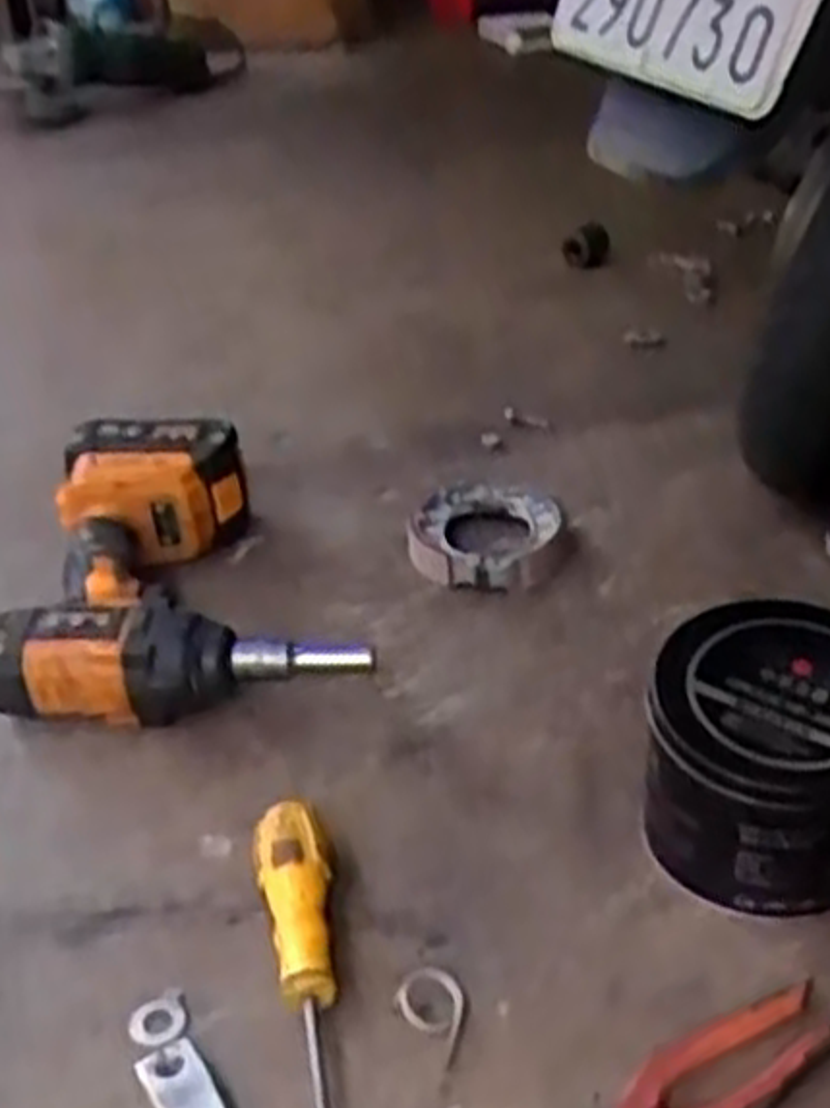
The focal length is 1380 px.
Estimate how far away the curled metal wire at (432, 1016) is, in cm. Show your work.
Edges: (403, 978), (459, 1049)
Actual size ≈ 4.0 cm
Apparent size = sqrt((459 - 403)^2 + (1049 - 978)^2) = 90 px
Depth = focal length * actual size / apparent size = 1380 * 4.0 / 90 = 61.3 cm
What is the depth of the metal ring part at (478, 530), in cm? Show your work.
Edges: (407, 531), (571, 543)
Actual size ≈ 11.0 cm
Apparent size = sqrt((571 - 407)^2 + (543 - 531)^2) = 164 px
Depth = focal length * actual size / apparent size = 1380 * 11.0 / 164 = 92.6 cm
